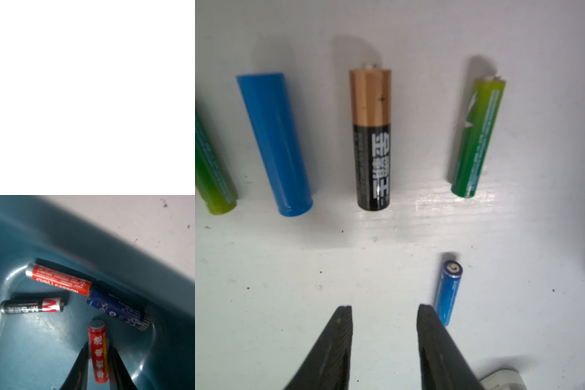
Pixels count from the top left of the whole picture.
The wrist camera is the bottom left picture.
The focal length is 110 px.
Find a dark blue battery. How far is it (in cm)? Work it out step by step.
Position in the image: (118, 308)
Endpoints: (88, 292), (150, 324)
Size in pixels = √((150 − 88)² + (324 − 292)²) = 70 px
True size ≈ 5.1 cm
Depth = focal length × true size ÷ size in pixels = 110 × 5.1 ÷ 70 = 8.0 cm
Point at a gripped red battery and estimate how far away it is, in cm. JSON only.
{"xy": [98, 353], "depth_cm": 8.2}
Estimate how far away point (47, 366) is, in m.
0.09
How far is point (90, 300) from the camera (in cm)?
7.3
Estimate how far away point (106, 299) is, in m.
0.07
